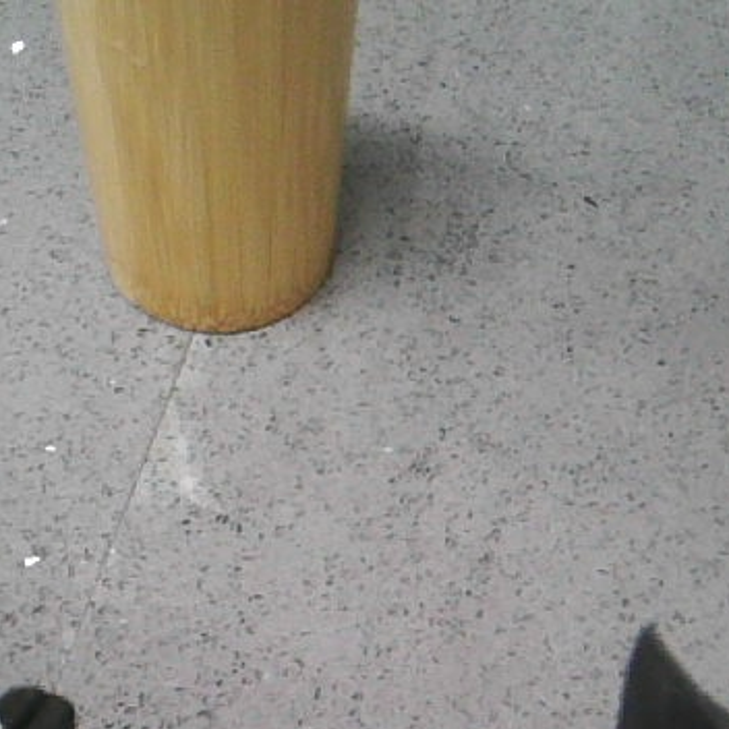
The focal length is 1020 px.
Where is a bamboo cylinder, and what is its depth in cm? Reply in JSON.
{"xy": [210, 102], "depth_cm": 26.1}
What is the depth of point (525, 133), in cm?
39.7
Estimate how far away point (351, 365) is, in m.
0.337
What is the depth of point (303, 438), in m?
0.322
